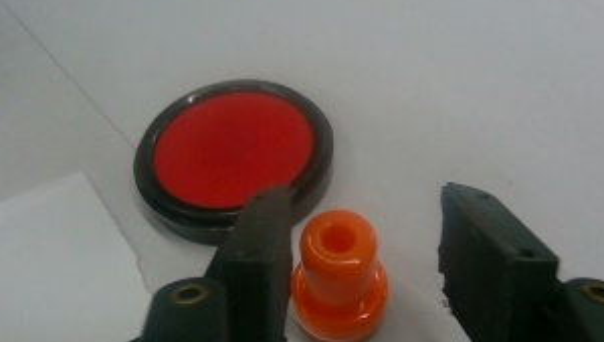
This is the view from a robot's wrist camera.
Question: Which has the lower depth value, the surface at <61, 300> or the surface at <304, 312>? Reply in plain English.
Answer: In the depth comparison of the surface at <61, 300> and the surface at <304, 312>, the closer one is the surface at <304, 312>.

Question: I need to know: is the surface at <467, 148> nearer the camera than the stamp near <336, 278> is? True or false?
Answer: false

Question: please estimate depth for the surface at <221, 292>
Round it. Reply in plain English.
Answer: The camera sees the surface at <221, 292> at a depth of 0.07 m.

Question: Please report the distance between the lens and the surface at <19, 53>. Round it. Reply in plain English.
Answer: The surface at <19, 53> has a depth from the camera of 0.23 m.

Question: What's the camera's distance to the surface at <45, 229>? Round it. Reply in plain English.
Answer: Along the camera's viewing axis, the surface at <45, 229> is 0.15 m out.

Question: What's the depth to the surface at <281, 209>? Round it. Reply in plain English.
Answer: The surface at <281, 209> has a depth from the camera of 0.09 m.

